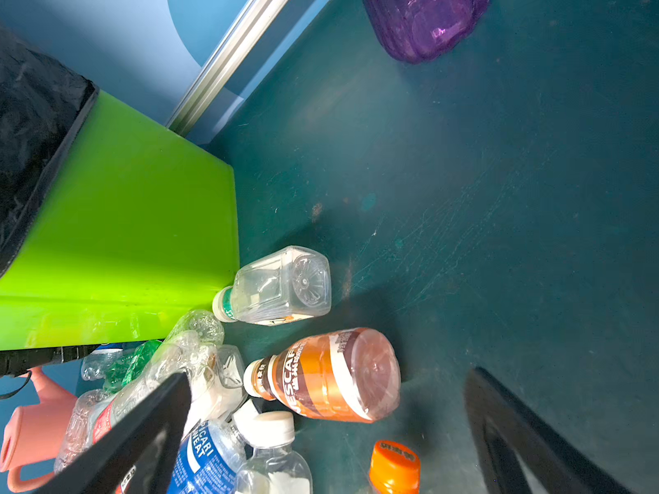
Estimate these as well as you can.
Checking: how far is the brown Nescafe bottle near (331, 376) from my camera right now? around 19.2 cm
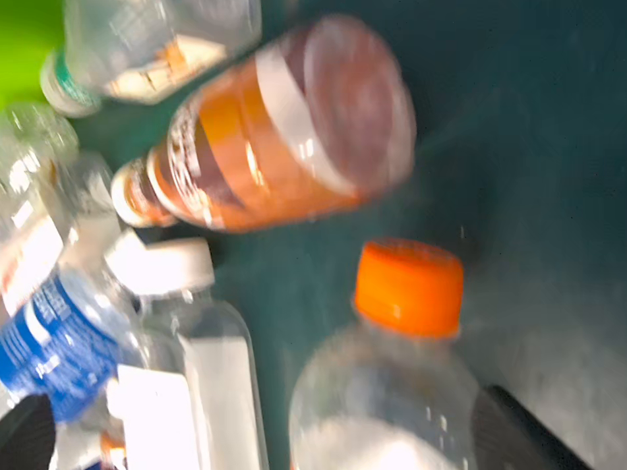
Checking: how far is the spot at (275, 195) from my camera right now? around 14.1 cm
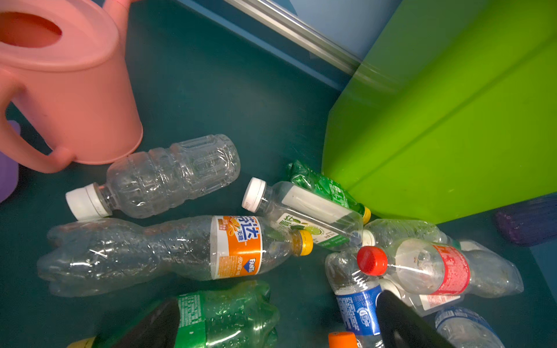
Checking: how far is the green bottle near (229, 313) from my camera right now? around 16.7 cm
